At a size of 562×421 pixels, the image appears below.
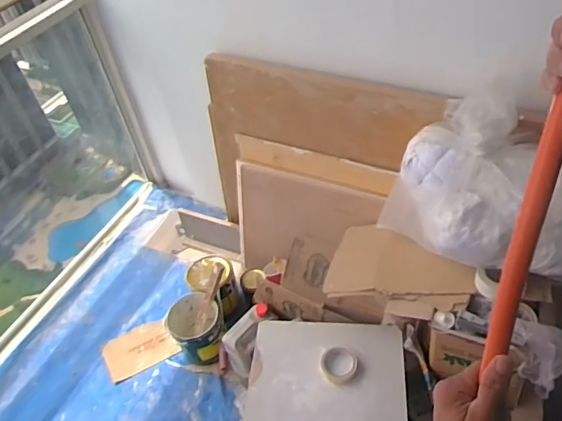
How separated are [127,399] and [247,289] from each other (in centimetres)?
52.6

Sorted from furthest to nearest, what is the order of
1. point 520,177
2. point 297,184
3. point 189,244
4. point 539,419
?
point 189,244, point 297,184, point 539,419, point 520,177

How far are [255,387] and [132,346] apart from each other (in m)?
0.635

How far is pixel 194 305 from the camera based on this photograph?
1751 mm

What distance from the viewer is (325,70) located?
4.590 ft

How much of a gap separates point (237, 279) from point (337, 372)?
24.93 inches

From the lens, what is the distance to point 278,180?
1.692 m

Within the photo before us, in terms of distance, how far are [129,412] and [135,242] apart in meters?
0.731

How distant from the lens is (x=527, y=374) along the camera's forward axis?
1.136 metres

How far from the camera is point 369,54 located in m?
1.340

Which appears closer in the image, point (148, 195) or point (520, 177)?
point (520, 177)

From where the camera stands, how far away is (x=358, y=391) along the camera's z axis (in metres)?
1.280

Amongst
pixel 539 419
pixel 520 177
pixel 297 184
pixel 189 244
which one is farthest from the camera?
pixel 189 244

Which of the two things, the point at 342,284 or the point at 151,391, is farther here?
the point at 151,391

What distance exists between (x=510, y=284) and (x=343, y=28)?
3.488 feet

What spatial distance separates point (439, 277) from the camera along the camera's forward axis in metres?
1.310

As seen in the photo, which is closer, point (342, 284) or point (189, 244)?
point (342, 284)

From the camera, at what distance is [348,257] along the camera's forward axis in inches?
59.36

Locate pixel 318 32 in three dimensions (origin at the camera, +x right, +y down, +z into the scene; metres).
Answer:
(0.101, -0.474, 1.353)

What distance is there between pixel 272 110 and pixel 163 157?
0.881 metres

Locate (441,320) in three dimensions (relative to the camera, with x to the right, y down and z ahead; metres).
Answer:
(0.390, 0.268, 1.218)

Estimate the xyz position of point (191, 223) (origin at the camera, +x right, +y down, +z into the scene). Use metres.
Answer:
(-0.368, 0.054, 2.127)

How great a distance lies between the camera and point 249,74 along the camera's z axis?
1.495 metres
